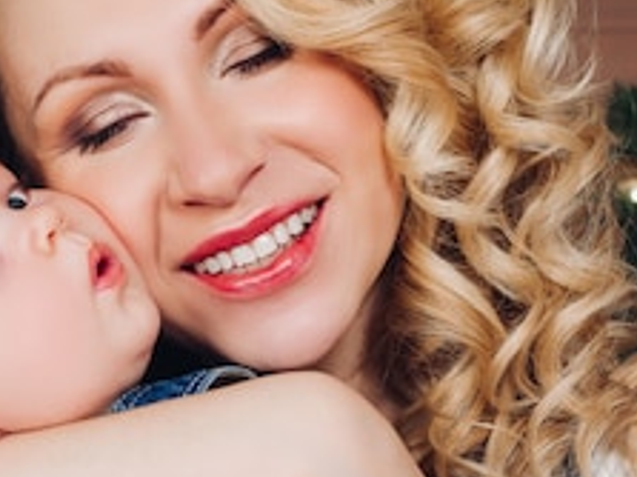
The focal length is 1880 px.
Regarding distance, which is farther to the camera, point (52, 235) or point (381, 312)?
point (381, 312)

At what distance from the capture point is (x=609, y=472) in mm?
1453

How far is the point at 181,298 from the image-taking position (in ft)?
4.81

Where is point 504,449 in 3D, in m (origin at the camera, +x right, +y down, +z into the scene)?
(0.15, 0.17, 1.48)

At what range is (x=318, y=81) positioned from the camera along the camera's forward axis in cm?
149

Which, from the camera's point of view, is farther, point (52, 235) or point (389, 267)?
point (389, 267)

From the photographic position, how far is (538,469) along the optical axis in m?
1.46

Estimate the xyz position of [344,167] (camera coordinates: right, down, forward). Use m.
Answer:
(0.02, -0.06, 1.49)

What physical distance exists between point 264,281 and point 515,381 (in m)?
0.25

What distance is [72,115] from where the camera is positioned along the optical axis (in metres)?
1.49

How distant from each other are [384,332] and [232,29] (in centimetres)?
32

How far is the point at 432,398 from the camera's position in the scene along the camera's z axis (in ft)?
5.04

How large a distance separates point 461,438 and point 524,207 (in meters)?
0.23

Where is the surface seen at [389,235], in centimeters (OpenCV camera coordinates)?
(6, 0, 153)

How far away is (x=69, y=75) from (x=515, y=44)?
0.40 meters

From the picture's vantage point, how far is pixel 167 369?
169 cm

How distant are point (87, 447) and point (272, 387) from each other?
0.13m

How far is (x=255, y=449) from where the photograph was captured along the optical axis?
1.19 m

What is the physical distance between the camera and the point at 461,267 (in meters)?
1.59

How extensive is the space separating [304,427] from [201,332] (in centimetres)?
29
